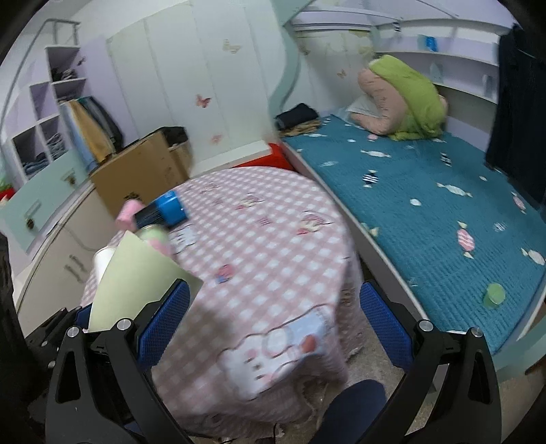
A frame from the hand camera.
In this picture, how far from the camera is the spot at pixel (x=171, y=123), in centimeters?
I'd estimate 145.5 cm.

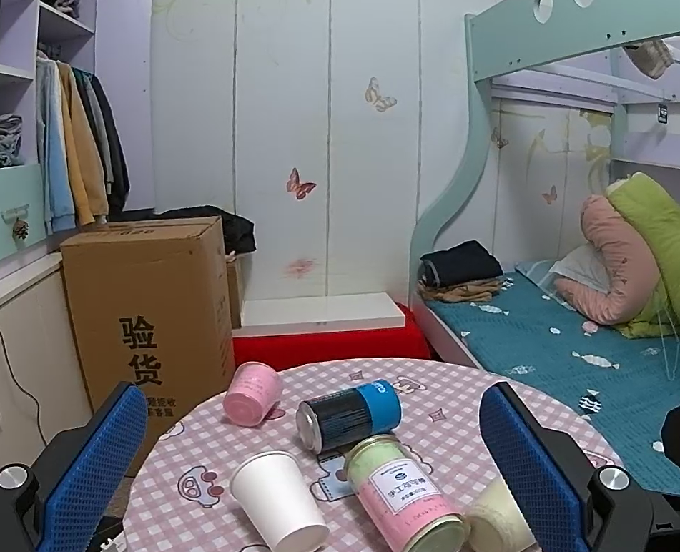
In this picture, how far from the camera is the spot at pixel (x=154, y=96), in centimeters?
I'd estimate 161.7 cm.

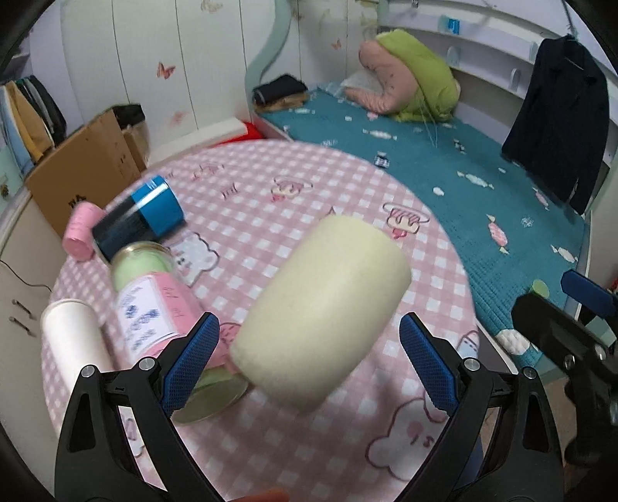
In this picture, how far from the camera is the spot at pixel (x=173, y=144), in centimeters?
I'd estimate 121.4 cm.

